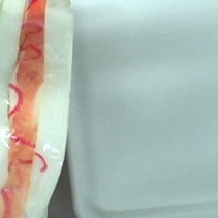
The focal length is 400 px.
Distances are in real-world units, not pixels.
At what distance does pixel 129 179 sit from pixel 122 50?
104mm

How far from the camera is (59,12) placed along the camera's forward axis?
0.173m

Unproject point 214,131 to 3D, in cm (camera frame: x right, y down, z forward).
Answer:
(7.6, 1.7, 32.1)

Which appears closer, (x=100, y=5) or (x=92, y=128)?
(x=100, y=5)

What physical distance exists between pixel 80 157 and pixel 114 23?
10.5cm

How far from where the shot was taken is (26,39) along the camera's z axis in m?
0.159

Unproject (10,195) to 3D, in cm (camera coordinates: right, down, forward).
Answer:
(-3.2, 2.9, 12.9)

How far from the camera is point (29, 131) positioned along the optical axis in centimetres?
13.6

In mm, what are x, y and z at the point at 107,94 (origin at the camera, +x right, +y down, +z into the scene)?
(-2, -11, 301)

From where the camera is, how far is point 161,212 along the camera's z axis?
34.1 centimetres

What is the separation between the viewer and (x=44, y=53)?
0.510ft

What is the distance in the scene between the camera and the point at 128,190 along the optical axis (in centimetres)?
33.1

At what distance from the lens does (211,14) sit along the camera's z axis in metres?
0.291

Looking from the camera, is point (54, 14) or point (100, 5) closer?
point (54, 14)

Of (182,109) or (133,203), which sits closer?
(182,109)

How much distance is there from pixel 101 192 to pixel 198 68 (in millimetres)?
121

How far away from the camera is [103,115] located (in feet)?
1.005

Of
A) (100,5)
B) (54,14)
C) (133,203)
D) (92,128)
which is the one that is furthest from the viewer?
(133,203)

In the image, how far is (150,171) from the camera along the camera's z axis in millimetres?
327

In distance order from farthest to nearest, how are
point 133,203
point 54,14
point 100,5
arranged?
point 133,203
point 100,5
point 54,14

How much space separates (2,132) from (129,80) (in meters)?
0.176

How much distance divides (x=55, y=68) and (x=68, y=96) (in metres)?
0.013

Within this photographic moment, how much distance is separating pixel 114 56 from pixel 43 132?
0.532ft
